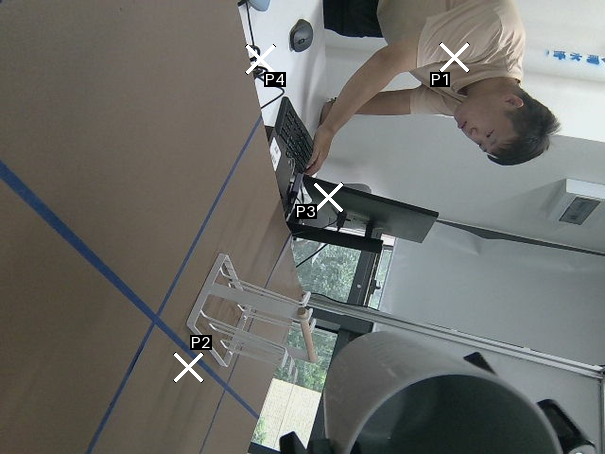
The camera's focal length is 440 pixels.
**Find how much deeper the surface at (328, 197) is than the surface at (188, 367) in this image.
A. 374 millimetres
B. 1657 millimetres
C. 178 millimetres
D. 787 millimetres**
A

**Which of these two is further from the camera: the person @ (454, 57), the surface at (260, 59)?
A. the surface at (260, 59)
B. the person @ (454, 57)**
B

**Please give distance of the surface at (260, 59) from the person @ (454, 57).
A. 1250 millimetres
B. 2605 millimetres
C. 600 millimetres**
C

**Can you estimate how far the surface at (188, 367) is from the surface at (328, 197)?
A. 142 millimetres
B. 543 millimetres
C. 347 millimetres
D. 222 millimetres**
B

